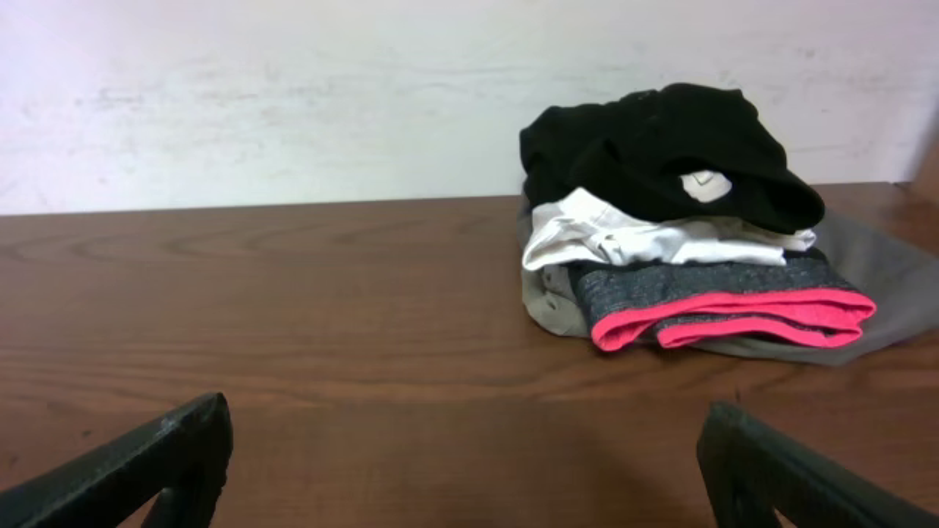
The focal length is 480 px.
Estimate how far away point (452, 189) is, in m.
0.61
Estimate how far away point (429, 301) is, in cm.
42.1
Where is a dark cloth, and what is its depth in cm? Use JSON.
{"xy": [666, 137], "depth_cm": 37.2}
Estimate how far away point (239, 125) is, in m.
0.57
